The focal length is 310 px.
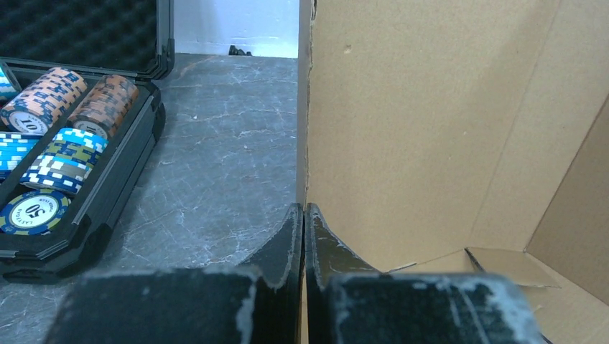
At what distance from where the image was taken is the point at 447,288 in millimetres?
32

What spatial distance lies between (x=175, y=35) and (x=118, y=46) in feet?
0.525

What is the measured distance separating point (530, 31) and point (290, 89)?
296 millimetres

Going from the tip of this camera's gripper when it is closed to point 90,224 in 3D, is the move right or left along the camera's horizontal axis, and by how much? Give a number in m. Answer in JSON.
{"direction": "left", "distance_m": 0.160}

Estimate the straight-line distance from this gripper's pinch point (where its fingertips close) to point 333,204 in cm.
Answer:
7.1

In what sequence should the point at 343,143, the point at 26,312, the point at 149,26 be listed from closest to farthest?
the point at 343,143
the point at 26,312
the point at 149,26

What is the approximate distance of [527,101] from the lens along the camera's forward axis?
0.240 metres

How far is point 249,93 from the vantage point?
0.428 meters

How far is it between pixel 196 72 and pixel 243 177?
20.8cm

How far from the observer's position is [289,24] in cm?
49.7

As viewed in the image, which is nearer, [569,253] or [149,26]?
[569,253]

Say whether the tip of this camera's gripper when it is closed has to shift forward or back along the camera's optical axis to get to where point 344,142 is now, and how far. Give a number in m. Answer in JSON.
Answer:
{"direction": "forward", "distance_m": 0.049}

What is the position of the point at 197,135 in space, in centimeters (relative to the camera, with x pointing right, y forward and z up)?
(-13.1, 36.3, 4.3)

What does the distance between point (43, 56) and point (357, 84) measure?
0.359 metres

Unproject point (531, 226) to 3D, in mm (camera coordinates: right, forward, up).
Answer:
(210, 291, -51)

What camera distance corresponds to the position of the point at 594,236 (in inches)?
9.95

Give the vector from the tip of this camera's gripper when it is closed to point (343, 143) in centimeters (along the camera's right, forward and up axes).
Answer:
(2.4, 4.9, 3.7)

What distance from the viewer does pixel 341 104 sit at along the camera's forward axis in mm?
184

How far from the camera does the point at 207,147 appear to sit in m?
0.352

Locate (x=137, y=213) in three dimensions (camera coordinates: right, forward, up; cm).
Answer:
(-16.0, 28.7, -3.8)

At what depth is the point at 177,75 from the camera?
0.432m

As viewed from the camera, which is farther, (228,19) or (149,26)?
(228,19)

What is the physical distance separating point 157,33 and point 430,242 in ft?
1.145

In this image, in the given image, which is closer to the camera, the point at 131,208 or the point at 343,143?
the point at 343,143

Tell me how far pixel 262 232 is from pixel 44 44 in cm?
31.4

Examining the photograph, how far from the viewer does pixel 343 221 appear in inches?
9.12

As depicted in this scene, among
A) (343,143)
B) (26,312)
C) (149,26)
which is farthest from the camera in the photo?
(149,26)
